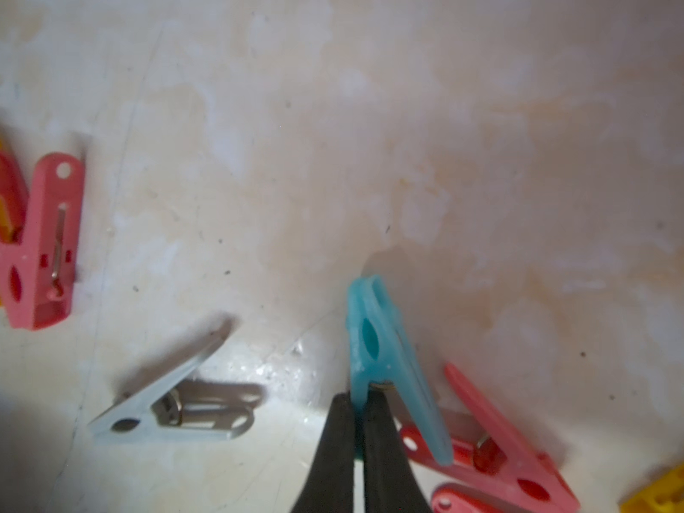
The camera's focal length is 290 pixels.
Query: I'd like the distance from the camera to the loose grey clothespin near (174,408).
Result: I'd estimate 10.3 cm.
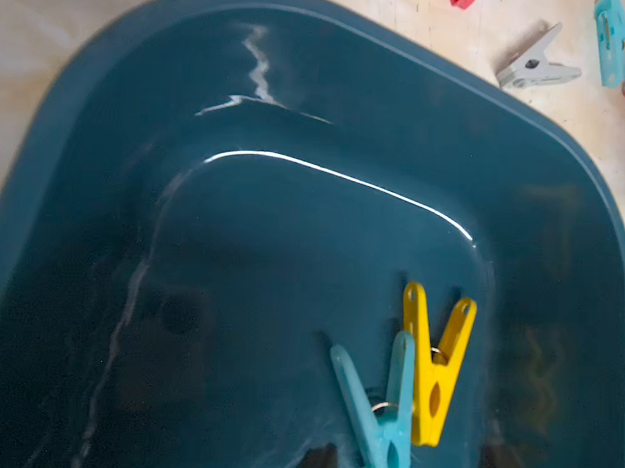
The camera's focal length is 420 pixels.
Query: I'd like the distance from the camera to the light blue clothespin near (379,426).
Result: I'd estimate 14.3 cm.
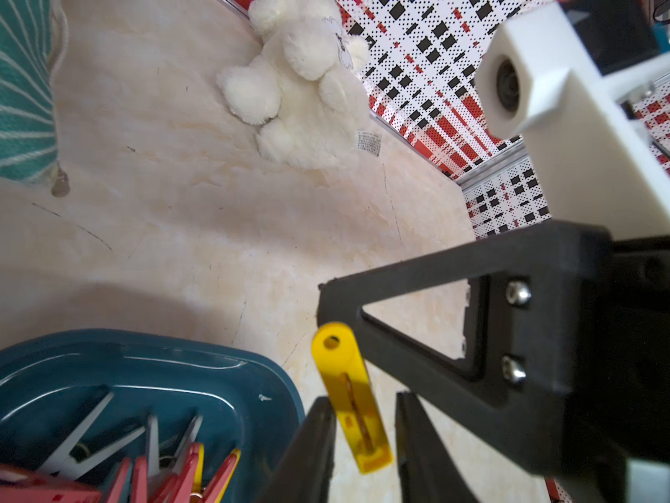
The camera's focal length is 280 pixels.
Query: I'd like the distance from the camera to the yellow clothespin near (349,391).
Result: I'd estimate 8.3 cm.
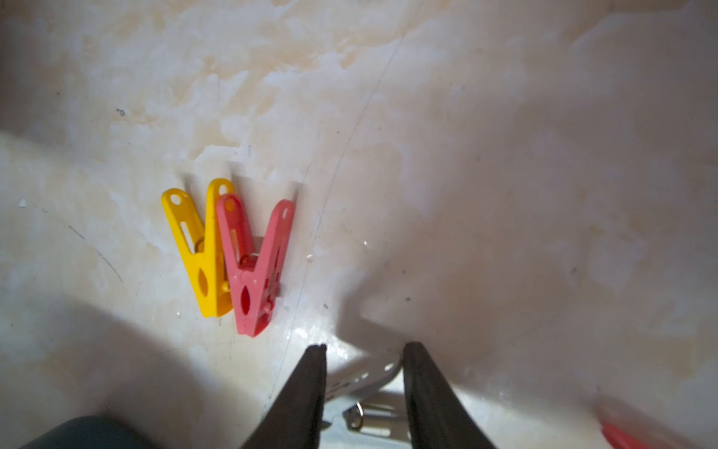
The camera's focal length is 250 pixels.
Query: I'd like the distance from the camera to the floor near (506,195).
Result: I'd estimate 8.6 cm.
